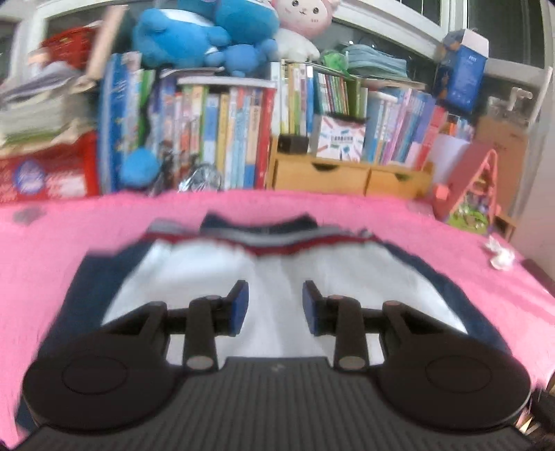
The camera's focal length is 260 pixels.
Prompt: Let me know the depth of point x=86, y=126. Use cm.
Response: 35.0 centimeters

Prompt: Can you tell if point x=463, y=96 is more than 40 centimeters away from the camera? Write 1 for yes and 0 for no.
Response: 1

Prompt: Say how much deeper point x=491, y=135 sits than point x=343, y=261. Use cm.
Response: 23.7 centimeters

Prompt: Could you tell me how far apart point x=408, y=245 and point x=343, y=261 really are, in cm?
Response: 23.0 centimeters

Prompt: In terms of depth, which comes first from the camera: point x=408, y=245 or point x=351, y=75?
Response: point x=408, y=245

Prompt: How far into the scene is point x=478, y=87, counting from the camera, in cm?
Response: 50.8 centimeters

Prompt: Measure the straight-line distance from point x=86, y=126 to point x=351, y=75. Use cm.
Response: 59.3 centimeters

